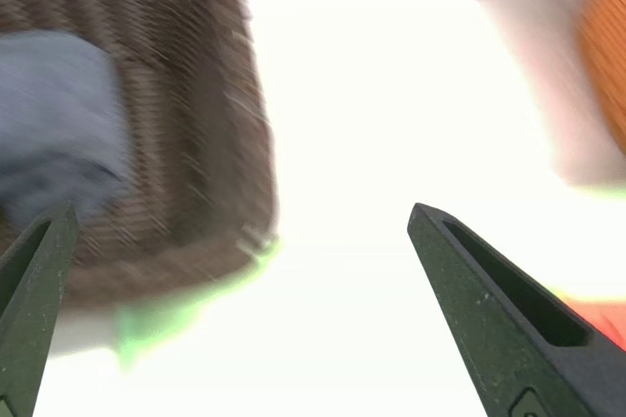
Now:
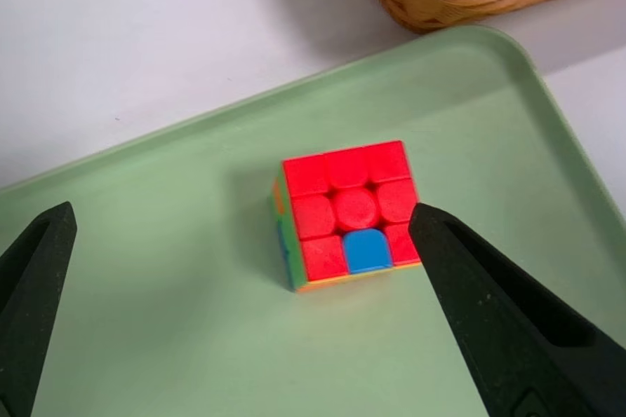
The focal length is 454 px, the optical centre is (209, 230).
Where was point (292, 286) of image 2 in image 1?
hidden
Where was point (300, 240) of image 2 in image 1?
hidden
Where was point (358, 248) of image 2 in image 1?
hidden
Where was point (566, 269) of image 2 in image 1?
out of view
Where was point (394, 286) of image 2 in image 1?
hidden
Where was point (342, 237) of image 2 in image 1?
hidden
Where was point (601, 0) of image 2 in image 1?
out of view
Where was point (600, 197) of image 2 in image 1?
out of view
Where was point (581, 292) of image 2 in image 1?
out of view
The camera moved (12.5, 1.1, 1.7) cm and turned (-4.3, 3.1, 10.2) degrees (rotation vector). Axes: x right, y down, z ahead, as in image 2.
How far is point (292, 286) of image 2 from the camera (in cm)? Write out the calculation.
Same point in image 1: hidden, so can't triangulate
Depth ≈ 24.4 cm
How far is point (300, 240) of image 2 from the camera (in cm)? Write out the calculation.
Same point in image 1: hidden, so can't triangulate
Depth ≈ 19.4 cm
